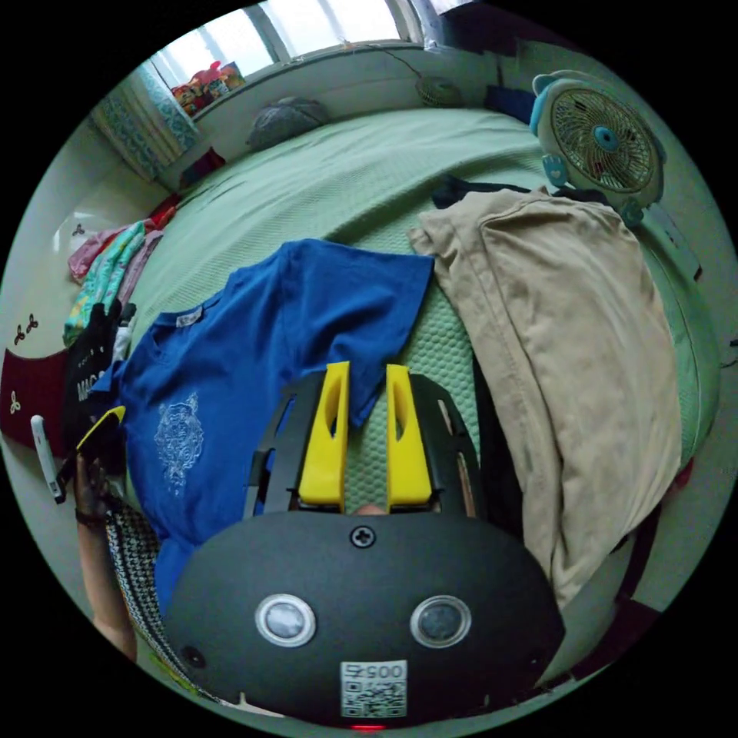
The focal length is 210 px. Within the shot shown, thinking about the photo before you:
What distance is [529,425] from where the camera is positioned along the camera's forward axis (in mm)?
117

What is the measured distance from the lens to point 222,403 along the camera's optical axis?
21.6 cm

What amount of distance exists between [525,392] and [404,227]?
0.744ft

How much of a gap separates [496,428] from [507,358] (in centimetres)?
5.1

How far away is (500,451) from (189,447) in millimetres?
341

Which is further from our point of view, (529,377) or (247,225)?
(247,225)

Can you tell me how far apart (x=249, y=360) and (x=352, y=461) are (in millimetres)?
156

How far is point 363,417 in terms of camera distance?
0.176 metres

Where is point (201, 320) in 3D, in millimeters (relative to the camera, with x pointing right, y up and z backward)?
(-258, 81, -256)

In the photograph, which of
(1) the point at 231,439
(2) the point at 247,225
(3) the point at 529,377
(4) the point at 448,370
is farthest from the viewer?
(2) the point at 247,225

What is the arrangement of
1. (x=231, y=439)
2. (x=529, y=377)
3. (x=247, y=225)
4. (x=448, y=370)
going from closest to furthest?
(x=529, y=377), (x=448, y=370), (x=231, y=439), (x=247, y=225)

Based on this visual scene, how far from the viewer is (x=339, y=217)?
0.267 m

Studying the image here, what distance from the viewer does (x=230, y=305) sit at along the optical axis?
0.229 m

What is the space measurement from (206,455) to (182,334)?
0.666 ft

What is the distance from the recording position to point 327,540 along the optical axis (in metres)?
0.043

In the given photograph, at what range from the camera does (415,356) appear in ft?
0.599

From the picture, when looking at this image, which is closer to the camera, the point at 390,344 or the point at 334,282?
the point at 390,344

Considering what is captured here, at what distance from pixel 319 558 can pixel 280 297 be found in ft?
0.771

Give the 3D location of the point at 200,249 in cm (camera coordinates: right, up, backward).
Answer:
(-39.1, 28.2, -34.3)

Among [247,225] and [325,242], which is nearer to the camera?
[325,242]

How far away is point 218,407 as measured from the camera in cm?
21.6

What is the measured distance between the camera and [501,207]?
146 mm

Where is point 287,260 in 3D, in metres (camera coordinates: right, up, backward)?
(-0.096, 0.129, -0.212)
